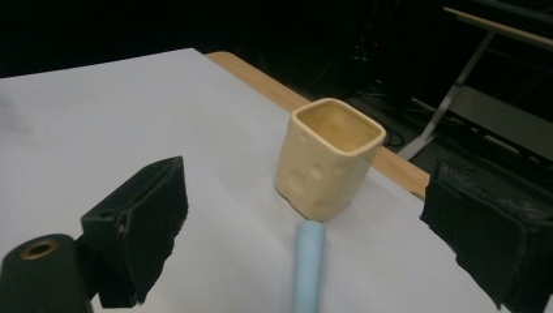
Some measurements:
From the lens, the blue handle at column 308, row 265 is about 26 centimetres away.
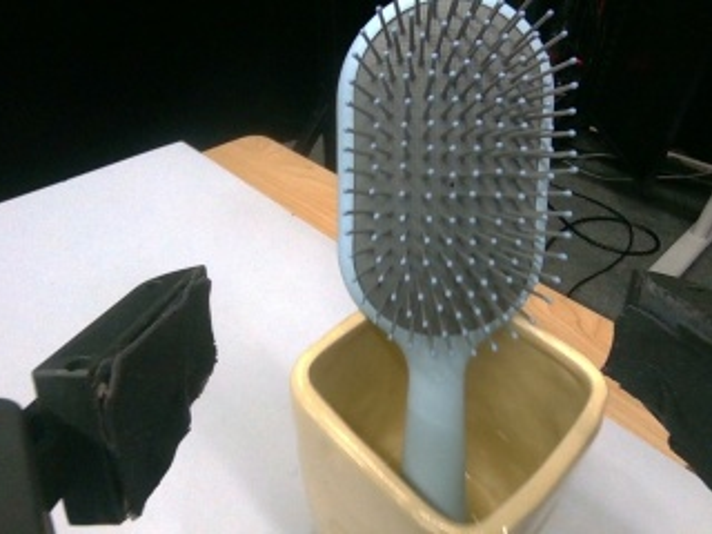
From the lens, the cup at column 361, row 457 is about 13 centimetres away.
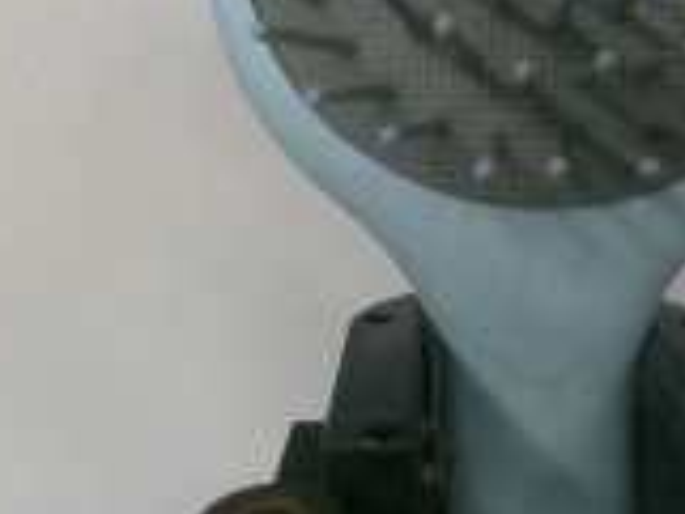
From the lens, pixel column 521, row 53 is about 8 centimetres away.
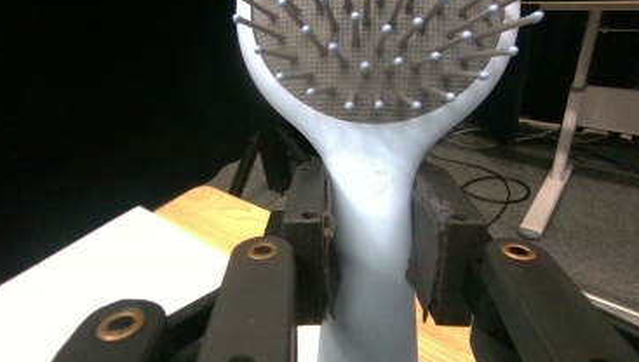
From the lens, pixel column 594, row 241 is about 121 centimetres away.
